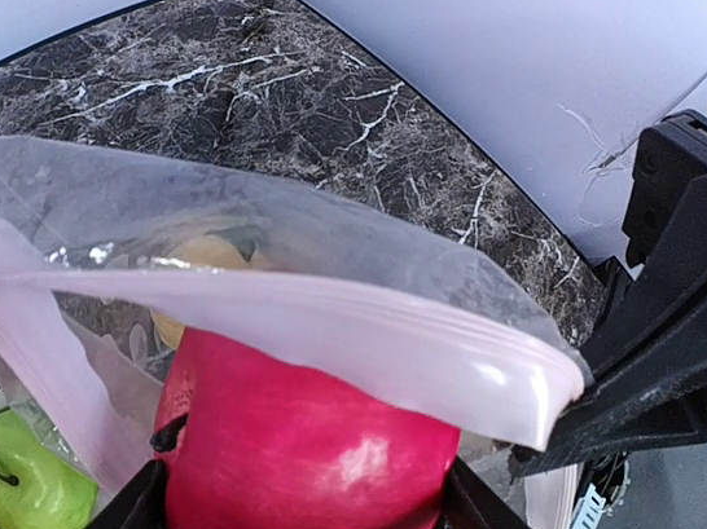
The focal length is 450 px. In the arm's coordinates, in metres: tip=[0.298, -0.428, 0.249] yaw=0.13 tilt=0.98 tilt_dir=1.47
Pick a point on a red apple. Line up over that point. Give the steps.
Red apple: pixel (288, 461)
Spot straight below the gripper: (303, 481)
Gap right in the picture ≈ -0.013 m
Gap up in the picture ≈ 0.004 m
Picture right, in the arm's axes = (cos(yaw), sin(yaw)) = (cos(0.13), sin(0.13)) = (0.992, 0.130)
Picture up, in the arm's axes = (-sin(yaw), cos(yaw)) = (-0.130, 0.992)
Move = gap right · picture right + gap up · picture up = -0.013 · (0.992, 0.130) + 0.004 · (-0.130, 0.992) = (-0.013, 0.002) m
New position = tip + move = (0.298, -0.428) + (-0.013, 0.002) = (0.285, -0.426) m
Distance to move = √((-0.013)² + 0.002²) = 0.013 m
Lined up before moving (within 0.02 m)? 0.013 < 0.02, so yes
